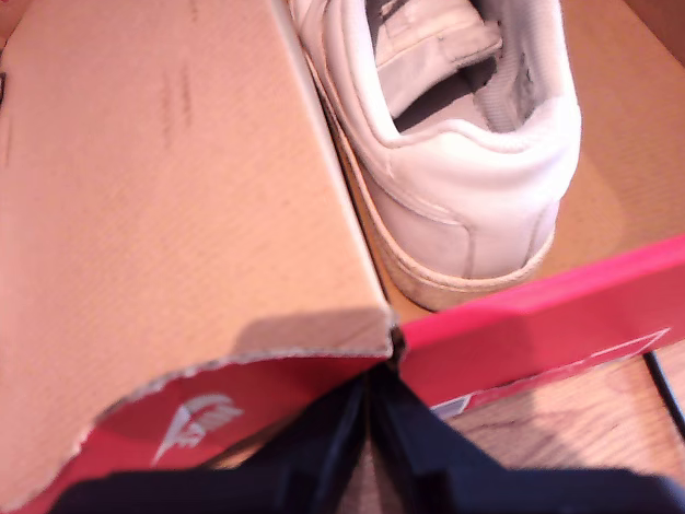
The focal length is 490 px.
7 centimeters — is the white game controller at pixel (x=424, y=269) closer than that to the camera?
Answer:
I don't see any white game controller in this image.
Along the viewing direction, how far away is pixel (x=256, y=225)? Tell me briefly.
Answer:
Roughly 12.1 centimeters from the viewpoint.
Find the cardboard lid. Give the pixel, then the depth in cm.
Answer:
(x=157, y=191), 14.9 centimeters
